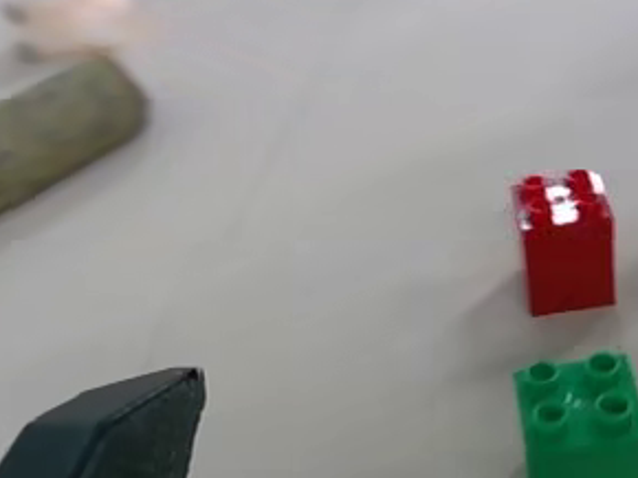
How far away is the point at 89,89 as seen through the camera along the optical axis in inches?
19.13

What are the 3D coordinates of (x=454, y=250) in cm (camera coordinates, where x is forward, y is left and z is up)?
(36.6, -5.8, -0.5)

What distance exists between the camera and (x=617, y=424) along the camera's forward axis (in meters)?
0.207

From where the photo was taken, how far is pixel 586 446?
20.8cm

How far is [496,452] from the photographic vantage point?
0.862 feet

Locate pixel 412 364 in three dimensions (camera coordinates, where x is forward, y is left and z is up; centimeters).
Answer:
(31.0, -3.4, -4.5)

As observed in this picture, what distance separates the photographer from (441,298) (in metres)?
0.340

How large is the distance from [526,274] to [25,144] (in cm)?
27.5

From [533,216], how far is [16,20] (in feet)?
1.716

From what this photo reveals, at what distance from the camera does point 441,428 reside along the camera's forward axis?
27.8 cm

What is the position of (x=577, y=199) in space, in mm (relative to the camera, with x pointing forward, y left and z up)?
(304, -92, 14)

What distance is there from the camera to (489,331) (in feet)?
1.038

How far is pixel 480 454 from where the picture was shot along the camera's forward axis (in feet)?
0.864

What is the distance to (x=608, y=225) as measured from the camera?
0.295 metres
